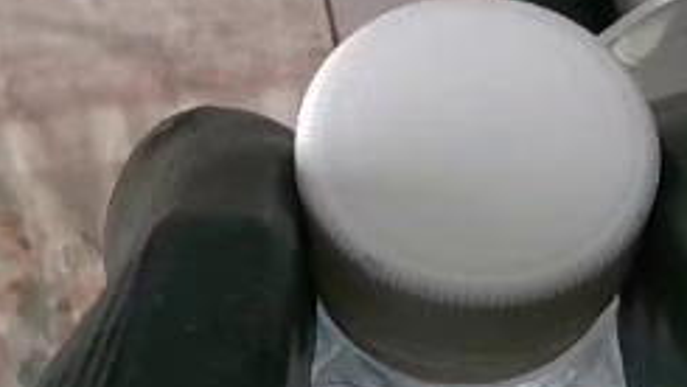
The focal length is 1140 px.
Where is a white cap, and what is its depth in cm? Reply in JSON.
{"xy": [478, 158], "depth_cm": 8.3}
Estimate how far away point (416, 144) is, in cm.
8.4
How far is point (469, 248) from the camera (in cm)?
8.0
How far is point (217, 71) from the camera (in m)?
0.67
